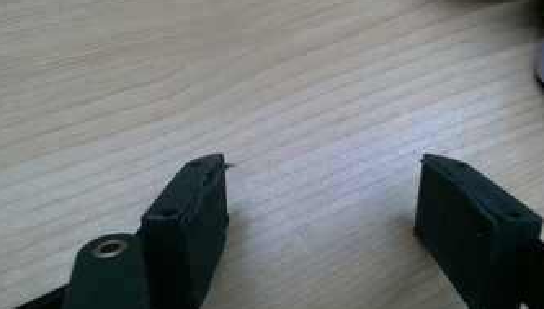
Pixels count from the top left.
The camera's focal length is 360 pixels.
The estimated depth of point [479, 223] from the camera is 0.064 m.
From where the picture was taken, point [240, 159] is about 0.119 m away.
Looking through the camera, point [30, 129] is about 0.129 m away.
Point [386, 20] has a depth from the camera of 0.153 m.
Point [71, 71] sits 0.143 m from the camera.
From the lens, point [272, 118] is about 0.128 m away.
